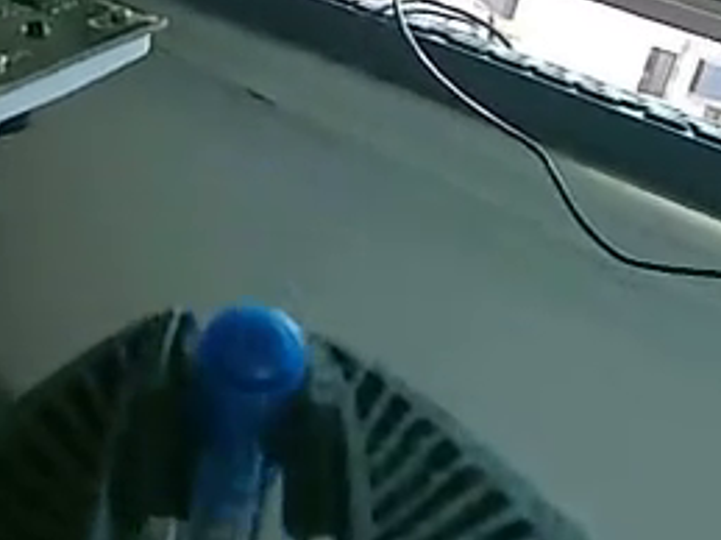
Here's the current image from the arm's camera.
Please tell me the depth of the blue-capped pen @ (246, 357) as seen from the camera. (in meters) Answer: Roughly 0.12 m from the viewpoint.
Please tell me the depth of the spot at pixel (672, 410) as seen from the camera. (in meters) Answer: Roughly 0.47 m from the viewpoint.
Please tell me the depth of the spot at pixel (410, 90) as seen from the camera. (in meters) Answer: Roughly 0.51 m from the viewpoint.
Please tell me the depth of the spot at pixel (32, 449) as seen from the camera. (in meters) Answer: Roughly 0.11 m from the viewpoint.
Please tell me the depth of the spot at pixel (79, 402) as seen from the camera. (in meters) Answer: Roughly 0.11 m from the viewpoint.
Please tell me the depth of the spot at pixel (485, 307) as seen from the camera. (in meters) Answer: Roughly 0.51 m from the viewpoint.
